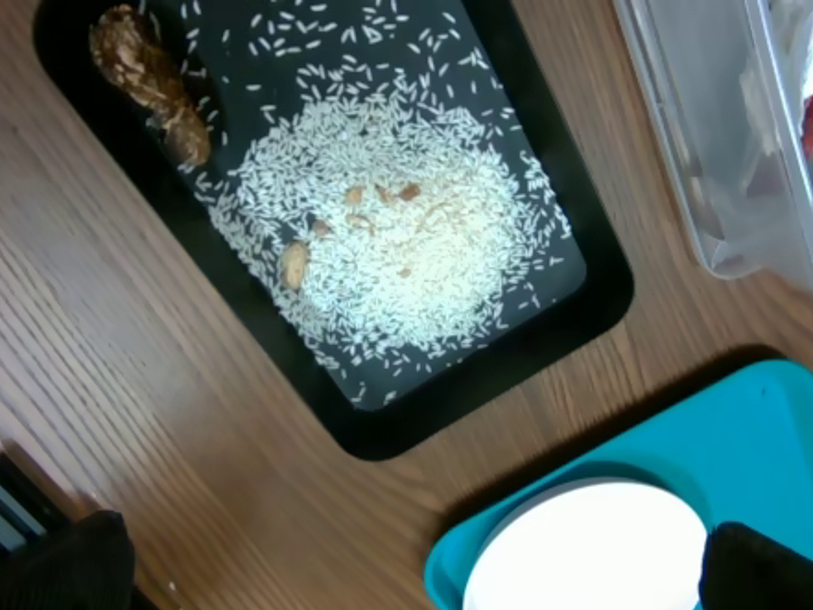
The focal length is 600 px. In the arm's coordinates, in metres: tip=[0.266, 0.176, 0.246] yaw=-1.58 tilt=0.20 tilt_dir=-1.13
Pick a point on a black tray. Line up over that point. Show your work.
Black tray: pixel (375, 434)
Going straight down, the gripper lands at: (338, 230)
Offset right in the picture ≈ 0.018 m
Offset up in the picture ≈ -0.127 m
Picture right, in the arm's axes = (cos(yaw), sin(yaw)) = (cos(-1.58), sin(-1.58)) = (-0.009, -1.000)
Picture up, in the arm's axes = (-sin(yaw), cos(yaw)) = (1.000, -0.009)
Move = offset right × picture right + offset up × picture up = 0.018 × (-0.009, -1.000) + (-0.127) × (1.000, -0.009) = (-0.127, -0.017) m
Goal = tip + move = (0.266, 0.176) + (-0.127, -0.017) = (0.139, 0.159) m
Length of the move = √((-0.127)² + (-0.017)²) = 0.128 m
Lined up before moving (within 0.02 m)? 0.128 ≥ 0.02, so no
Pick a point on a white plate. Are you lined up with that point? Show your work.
White plate: pixel (579, 598)
Going straight down, the gripper lands at: (338, 230)
Offset right in the picture ≈ 0.173 m
Offset up in the picture ≈ -0.286 m
Picture right, in the arm's axes = (cos(yaw), sin(yaw)) = (cos(-1.58), sin(-1.58)) = (-0.009, -1.000)
Picture up, in the arm's axes = (-sin(yaw), cos(yaw)) = (1.000, -0.009)
Move = offset right × picture right + offset up × picture up = 0.173 × (-0.009, -1.000) + (-0.286) × (1.000, -0.009) = (-0.288, -0.170) m
Goal = tip + move = (0.266, 0.176) + (-0.288, -0.170) = (-0.022, 0.006) m
Length of the move = √((-0.288)² + (-0.170)²) = 0.334 m
Lined up (within 0.02 m)? 0.334 ≥ 0.02, so no
